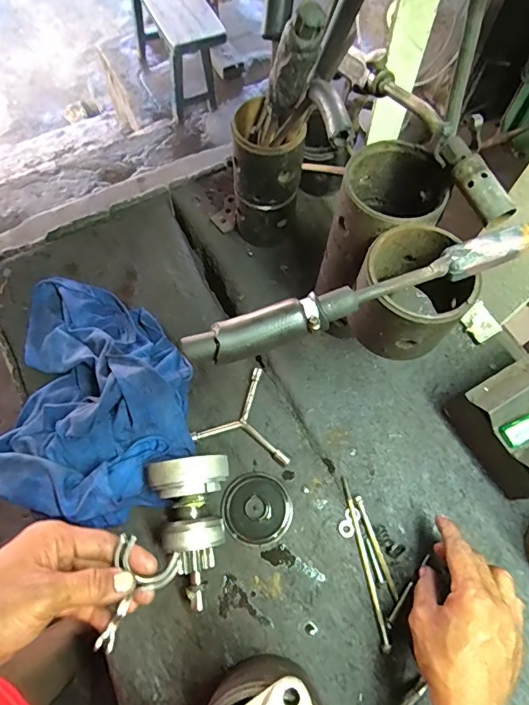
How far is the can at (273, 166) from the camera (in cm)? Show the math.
Edge pixels: (260, 97), (260, 246)
Real size ≈ 18.2 cm
Apparent size = 246 − 97 = 149 px
Focal length ≈ 450 px
Depth = focal length × real size / apparent size = 450 × 18.2 / 149 = 55.0 cm
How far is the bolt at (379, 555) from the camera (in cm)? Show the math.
Edge pixels: (356, 496), (396, 600)
Real size ≈ 11.8 cm
Apparent size = √((396 − 356)² + (600 − 496)²) = 111 px
Depth = focal length × real size / apparent size = 450 × 11.8 / 111 = 47.8 cm
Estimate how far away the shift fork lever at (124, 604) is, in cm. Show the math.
Edge pixels: (135, 537), (106, 653)
Real size ≈ 9.4 cm
Apparent size = √((135 − 106)² + (653 − 537)²) = 120 px
Depth = focal length × real size / apparent size = 450 × 9.4 / 120 = 35.2 cm
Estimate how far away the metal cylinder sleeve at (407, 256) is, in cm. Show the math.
Edge pixels: (414, 224), (413, 359)
Real size ≈ 11.2 cm
Apparent size = √((414 − 413)² + (359 − 224)²) = 135 px
Depth = focal length × real size / apparent size = 450 × 11.2 / 135 = 37.3 cm
